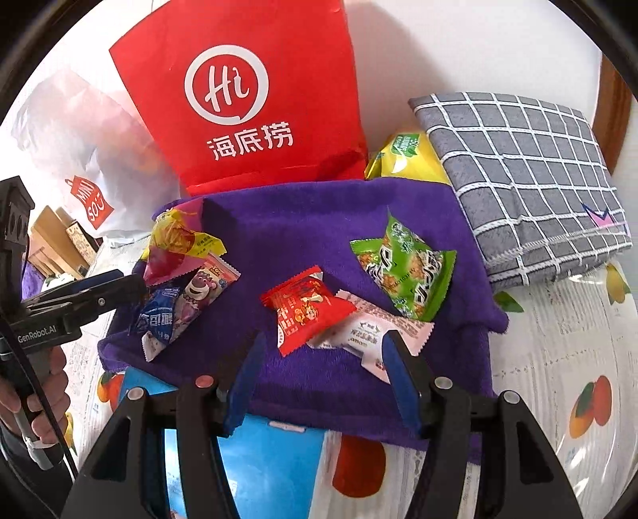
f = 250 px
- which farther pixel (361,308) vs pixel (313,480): Pixel (361,308)
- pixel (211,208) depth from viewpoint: 26.7 centimetres
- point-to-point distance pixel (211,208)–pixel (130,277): 15.7 centimetres
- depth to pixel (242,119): 18.9 centimetres
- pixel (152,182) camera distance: 25.2 centimetres
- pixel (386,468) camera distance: 12.1 centimetres
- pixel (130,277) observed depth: 13.1 centimetres
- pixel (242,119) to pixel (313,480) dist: 27.1 centimetres
